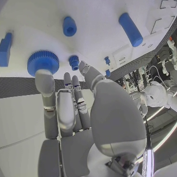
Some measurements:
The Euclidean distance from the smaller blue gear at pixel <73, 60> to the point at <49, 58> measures 5 cm.
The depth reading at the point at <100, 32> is 9 cm.
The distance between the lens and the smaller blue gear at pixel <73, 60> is 13 cm.
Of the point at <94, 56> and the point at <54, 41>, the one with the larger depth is the point at <94, 56>.
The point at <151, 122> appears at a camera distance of 218 cm.
